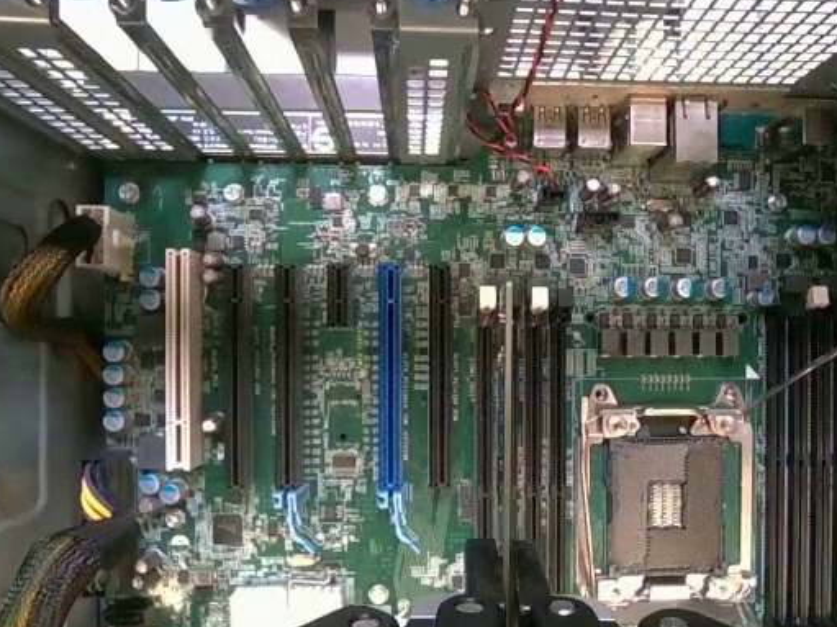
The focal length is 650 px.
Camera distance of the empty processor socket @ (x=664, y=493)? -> ~272 millimetres
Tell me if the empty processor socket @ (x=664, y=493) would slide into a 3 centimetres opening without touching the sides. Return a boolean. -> false
